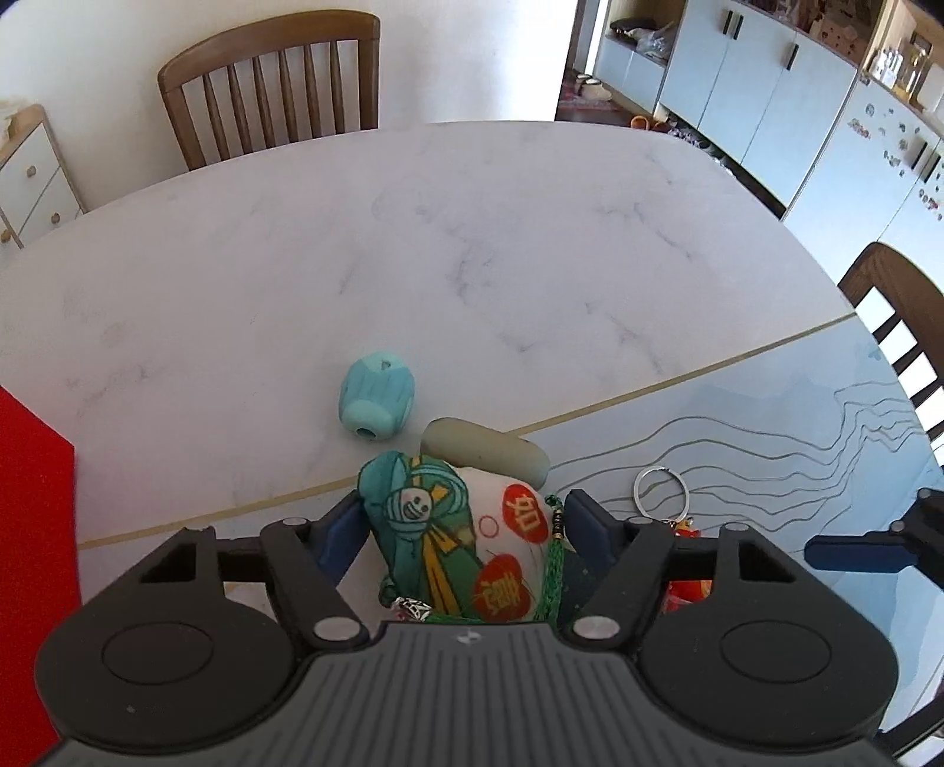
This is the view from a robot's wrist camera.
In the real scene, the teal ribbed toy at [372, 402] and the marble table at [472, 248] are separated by 12.9 cm, point to point.
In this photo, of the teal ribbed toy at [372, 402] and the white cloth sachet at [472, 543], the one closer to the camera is the white cloth sachet.
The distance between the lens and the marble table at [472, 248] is 25.8 cm.
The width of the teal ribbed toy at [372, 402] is 3.2 cm.
